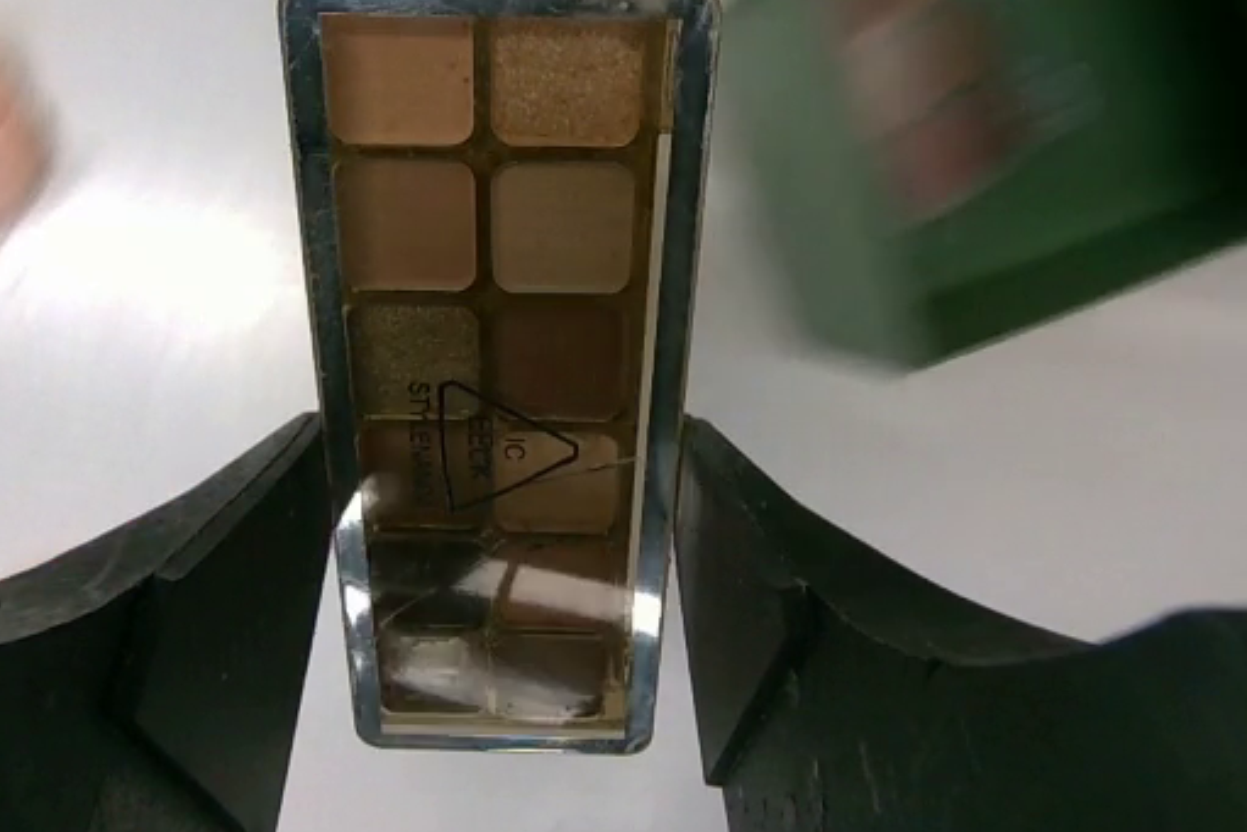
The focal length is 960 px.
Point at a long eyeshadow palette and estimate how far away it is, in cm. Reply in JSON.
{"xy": [499, 123], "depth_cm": 11.9}
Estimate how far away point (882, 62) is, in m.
0.238
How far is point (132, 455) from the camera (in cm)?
29.9
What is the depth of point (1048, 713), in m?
0.044
